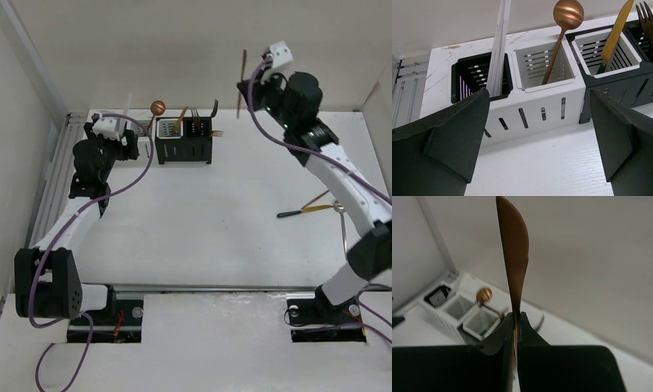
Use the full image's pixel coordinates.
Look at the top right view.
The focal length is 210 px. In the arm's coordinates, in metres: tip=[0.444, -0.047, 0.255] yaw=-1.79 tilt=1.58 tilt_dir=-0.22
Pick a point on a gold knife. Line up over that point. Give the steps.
Gold knife: pixel (615, 28)
Spot straight below the gripper: (550, 175)
Error right in the image: about 0.111 m
Error up in the image: about 0.177 m
Image right, in the arm's axes = (cos(yaw), sin(yaw)) = (cos(-1.79), sin(-1.79)) = (-0.217, -0.976)
Image up, in the arm's axes = (-sin(yaw), cos(yaw)) = (0.976, -0.217)
Move = error right * image right + error up * image up = 0.111 * (-0.217, -0.976) + 0.177 * (0.976, -0.217) = (0.149, -0.147) m
New position = tip + move = (0.444, -0.047) + (0.149, -0.147) = (0.593, -0.194) m
Length of the move = sqrt(0.149^2 + (-0.147)^2) = 0.209 m
Lined up already (within 0.02 m)? 0.209 >= 0.02, so no
